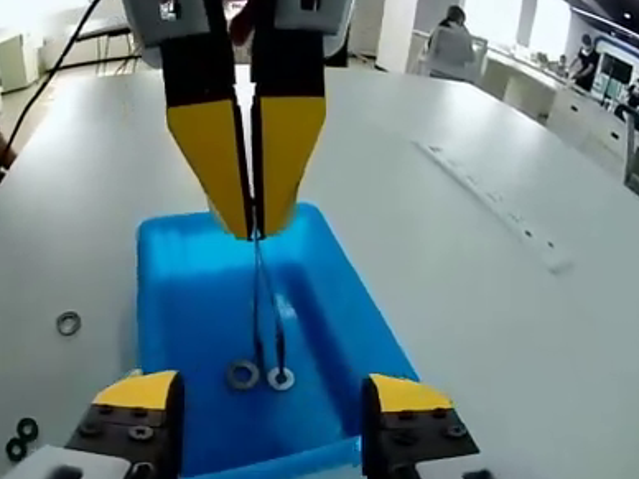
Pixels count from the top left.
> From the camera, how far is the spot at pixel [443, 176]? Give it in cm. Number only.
43.1
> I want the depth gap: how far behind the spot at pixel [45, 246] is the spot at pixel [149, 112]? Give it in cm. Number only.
24.0
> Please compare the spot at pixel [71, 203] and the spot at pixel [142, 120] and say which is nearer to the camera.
spot at pixel [71, 203]
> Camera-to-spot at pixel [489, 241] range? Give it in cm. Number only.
33.8
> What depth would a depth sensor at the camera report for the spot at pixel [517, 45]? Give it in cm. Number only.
410.5
